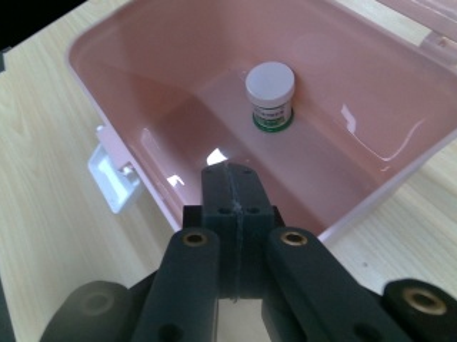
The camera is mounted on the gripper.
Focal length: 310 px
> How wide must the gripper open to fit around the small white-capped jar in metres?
0.033 m
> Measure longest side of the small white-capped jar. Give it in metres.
0.061 m
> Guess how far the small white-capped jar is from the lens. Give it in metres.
0.256 m
